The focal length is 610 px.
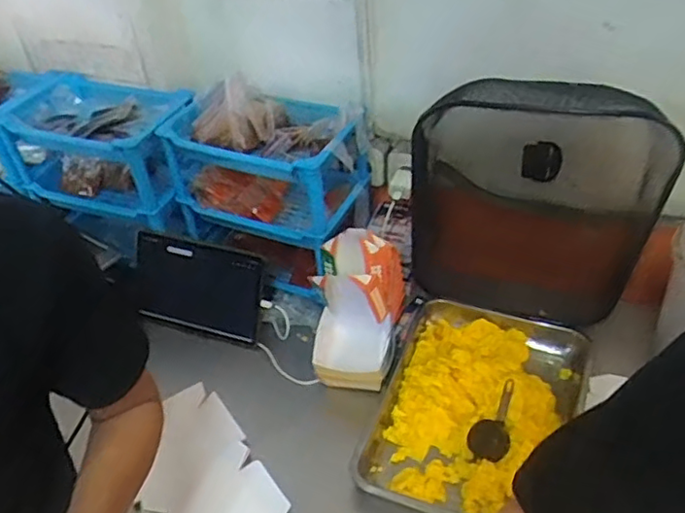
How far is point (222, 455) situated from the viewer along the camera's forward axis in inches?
35.51

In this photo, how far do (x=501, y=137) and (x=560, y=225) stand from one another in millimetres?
217

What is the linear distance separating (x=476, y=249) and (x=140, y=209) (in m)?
0.64

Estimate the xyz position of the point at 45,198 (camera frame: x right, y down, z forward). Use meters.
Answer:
(-0.562, -0.109, 1.172)

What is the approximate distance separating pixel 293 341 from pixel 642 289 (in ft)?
2.15

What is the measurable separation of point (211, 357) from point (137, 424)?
1.463 ft

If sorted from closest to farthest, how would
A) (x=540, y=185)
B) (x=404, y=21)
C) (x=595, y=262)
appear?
(x=404, y=21), (x=540, y=185), (x=595, y=262)

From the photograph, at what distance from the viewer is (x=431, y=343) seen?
1.03 m

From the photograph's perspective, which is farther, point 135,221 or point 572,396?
point 135,221

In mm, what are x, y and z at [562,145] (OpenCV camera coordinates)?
(347, -175, 967)

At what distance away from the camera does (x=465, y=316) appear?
3.512 ft

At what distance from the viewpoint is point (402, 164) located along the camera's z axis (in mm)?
1103

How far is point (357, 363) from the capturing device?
3.108 feet

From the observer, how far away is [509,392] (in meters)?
0.92

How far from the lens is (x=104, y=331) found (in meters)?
0.59

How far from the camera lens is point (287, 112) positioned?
1.10 metres

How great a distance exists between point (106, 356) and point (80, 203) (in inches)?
26.49

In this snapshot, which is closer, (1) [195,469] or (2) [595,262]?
(1) [195,469]

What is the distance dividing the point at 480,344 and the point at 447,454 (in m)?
0.21

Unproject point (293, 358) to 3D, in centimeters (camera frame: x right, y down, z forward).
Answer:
(-8.4, 17.5, 105.7)

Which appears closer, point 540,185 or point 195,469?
point 195,469

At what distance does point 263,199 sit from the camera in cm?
111.8

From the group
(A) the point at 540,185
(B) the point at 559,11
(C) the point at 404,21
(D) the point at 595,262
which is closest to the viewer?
(B) the point at 559,11
